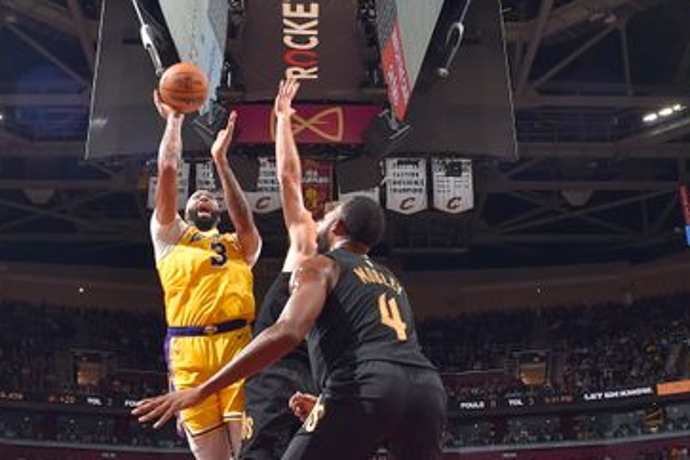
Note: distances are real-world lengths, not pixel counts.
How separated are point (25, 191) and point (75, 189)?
173 cm

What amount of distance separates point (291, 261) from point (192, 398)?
103cm

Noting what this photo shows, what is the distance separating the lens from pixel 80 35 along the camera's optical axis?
71.0 feet

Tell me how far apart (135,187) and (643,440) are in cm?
1946

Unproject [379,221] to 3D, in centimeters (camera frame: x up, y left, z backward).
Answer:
(4, -15, -509)

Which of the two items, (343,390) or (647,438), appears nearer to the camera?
(343,390)

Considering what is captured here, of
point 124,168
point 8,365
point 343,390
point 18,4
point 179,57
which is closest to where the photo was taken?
point 343,390

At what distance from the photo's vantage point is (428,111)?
1563cm

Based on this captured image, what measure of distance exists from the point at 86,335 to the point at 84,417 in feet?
10.2

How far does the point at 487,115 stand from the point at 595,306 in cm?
2542

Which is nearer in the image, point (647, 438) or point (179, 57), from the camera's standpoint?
point (179, 57)

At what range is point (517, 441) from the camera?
37.6 metres

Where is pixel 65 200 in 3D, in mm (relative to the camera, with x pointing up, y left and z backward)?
(909, 8576, -32403)

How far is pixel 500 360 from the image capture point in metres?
38.9

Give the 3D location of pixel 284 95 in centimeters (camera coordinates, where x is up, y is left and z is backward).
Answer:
(69, 32, -556)

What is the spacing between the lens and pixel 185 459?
36887mm

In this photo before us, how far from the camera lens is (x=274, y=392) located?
6385 mm

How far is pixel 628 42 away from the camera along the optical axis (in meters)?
26.6

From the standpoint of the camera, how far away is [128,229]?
34.8 metres

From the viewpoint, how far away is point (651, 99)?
24.1 metres

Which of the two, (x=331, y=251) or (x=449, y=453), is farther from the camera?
(x=449, y=453)

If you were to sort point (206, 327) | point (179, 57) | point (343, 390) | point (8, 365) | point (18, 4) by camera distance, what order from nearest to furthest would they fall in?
point (343, 390) → point (206, 327) → point (179, 57) → point (18, 4) → point (8, 365)

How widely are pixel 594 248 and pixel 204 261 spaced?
1358 inches
